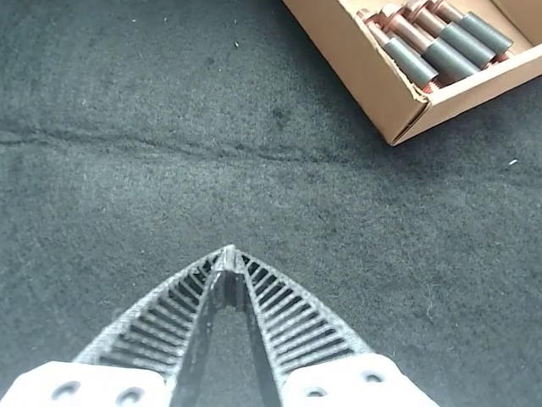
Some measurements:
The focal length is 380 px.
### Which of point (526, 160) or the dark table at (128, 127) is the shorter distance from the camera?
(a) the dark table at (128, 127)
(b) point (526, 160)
a

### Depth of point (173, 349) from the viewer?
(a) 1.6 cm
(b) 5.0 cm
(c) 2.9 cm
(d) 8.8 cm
d

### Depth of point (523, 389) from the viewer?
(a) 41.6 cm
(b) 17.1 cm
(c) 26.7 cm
b

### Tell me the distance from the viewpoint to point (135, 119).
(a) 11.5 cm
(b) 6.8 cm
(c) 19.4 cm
c

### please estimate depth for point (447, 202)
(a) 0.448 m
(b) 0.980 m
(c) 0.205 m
c

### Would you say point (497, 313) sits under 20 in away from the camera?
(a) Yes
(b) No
a

